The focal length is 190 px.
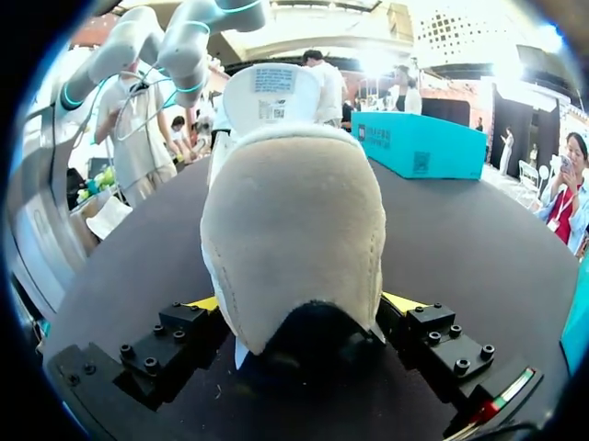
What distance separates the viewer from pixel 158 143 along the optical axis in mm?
813

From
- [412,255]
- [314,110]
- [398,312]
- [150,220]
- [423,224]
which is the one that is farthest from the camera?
[150,220]

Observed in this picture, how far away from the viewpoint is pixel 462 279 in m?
0.14

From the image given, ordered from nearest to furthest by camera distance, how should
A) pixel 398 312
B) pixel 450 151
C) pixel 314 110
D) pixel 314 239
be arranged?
pixel 314 239 → pixel 398 312 → pixel 314 110 → pixel 450 151

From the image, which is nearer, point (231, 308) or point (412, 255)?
point (231, 308)

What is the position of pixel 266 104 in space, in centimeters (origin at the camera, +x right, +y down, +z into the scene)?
(-3.5, -10.4, 13.9)

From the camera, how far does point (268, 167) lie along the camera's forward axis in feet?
0.15

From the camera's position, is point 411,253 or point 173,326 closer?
point 173,326

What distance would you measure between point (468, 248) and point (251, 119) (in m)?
0.27

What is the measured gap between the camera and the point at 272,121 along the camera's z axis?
152mm

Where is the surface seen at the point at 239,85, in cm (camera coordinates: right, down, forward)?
(-5.3, -11.0, 11.5)

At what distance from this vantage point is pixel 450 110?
3.77m

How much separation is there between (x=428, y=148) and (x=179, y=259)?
47.1 centimetres

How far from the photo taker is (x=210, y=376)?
0.08 metres

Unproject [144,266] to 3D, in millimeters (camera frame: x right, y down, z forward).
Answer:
(-201, 50, 172)

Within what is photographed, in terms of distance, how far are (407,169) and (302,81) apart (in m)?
0.32

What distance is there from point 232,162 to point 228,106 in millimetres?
118

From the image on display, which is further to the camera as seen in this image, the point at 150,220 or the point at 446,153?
the point at 446,153

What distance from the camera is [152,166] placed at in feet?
2.62

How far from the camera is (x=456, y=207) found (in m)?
0.25

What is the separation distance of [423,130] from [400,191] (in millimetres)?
151

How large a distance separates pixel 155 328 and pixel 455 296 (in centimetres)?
20.0

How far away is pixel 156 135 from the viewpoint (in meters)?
0.79
